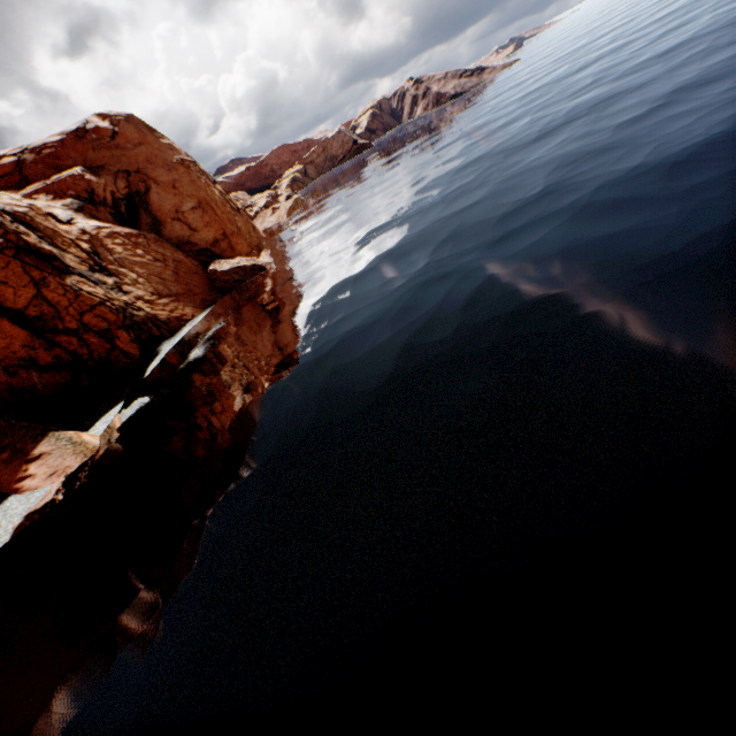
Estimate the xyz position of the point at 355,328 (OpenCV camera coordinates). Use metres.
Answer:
(-0.55, -1.82, 16.86)

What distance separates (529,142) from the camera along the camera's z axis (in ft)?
95.8

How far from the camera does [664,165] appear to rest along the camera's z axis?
51.8ft

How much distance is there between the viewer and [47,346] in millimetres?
24344

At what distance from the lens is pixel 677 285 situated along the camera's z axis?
999 centimetres

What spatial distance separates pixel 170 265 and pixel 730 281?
1516 inches

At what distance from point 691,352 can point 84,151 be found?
162ft

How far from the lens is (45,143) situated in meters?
36.4

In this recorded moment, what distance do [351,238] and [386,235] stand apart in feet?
15.9

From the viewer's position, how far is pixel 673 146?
1675cm

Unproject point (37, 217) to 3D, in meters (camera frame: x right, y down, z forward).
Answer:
(-24.65, -11.19, 27.44)

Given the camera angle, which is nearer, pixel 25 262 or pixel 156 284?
pixel 25 262

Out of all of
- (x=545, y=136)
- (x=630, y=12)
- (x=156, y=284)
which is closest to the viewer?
(x=545, y=136)

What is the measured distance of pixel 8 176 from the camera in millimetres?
35469

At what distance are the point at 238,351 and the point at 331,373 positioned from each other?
9309mm

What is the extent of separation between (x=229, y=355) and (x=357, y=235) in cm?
1548

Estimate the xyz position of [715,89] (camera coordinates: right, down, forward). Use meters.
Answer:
(18.99, -15.23, 20.09)

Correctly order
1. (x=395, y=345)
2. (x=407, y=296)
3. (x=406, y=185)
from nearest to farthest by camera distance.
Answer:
(x=395, y=345) → (x=407, y=296) → (x=406, y=185)

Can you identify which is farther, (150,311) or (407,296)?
(150,311)

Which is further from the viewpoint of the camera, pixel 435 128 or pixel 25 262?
pixel 435 128

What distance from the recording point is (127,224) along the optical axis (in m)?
35.9

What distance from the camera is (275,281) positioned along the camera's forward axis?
31.0 metres

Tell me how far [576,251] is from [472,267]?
4.16 metres
